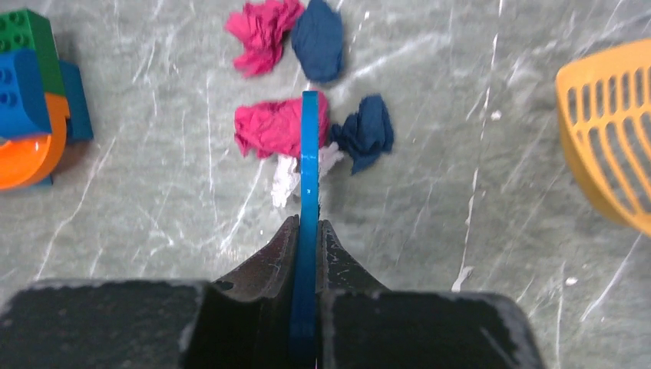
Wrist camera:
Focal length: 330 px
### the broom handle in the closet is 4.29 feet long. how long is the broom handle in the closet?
the broom handle is 4.29 feet long.

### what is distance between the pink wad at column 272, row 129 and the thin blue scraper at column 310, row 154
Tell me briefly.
Approximately 10.0 cm.

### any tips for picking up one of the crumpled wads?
pinch it gently near the middle and lift it straight up so it doesn't slip out.

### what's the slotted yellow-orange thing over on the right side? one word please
basket

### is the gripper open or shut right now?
it looks closed, with the fingers together in the middle.

